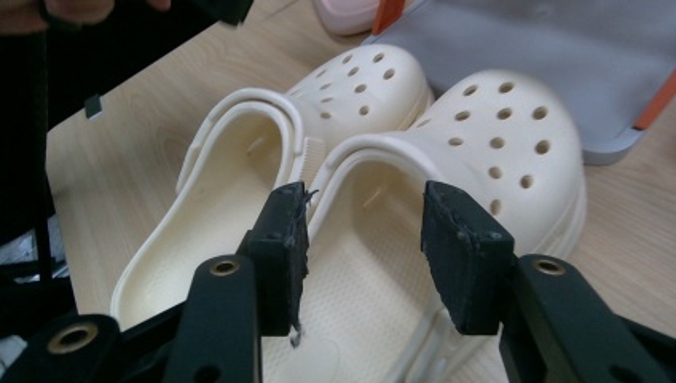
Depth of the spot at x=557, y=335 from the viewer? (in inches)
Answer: 2.1 in
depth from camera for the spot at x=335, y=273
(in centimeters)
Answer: 20.2 cm
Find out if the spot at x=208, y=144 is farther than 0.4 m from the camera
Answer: no
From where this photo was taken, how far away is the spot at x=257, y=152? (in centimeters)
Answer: 23.6 cm
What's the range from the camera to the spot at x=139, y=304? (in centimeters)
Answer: 20.9 cm
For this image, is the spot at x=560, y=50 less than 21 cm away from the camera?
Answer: no
